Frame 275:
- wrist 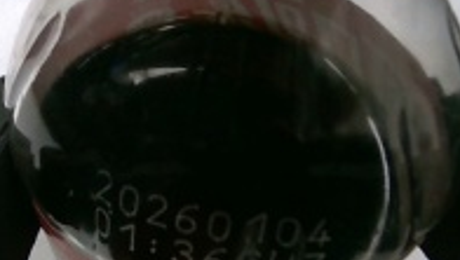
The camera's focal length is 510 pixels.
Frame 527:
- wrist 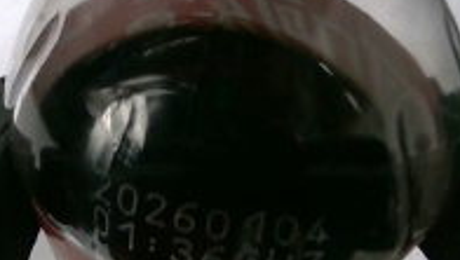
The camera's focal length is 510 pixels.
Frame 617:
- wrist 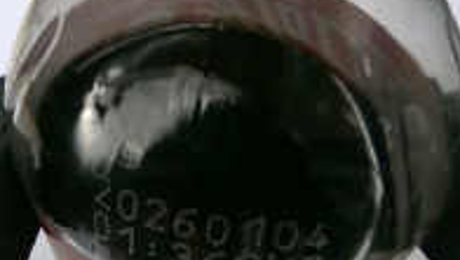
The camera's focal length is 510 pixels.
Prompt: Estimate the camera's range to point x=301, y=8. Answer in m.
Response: 0.066

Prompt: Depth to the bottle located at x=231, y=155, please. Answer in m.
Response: 0.067

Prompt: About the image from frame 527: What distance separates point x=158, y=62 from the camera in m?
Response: 0.064

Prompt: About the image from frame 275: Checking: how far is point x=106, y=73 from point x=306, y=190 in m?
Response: 0.030

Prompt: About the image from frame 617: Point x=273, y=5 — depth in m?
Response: 0.065

